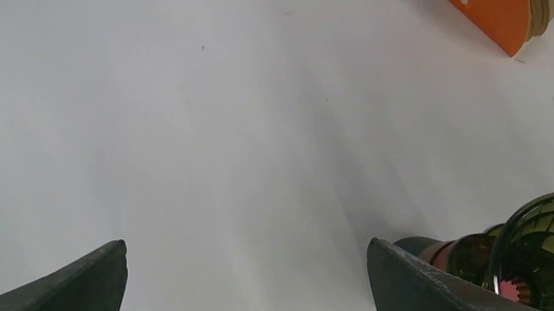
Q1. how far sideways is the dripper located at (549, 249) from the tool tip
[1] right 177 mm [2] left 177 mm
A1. 1

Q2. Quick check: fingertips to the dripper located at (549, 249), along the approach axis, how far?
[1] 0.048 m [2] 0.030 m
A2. 1

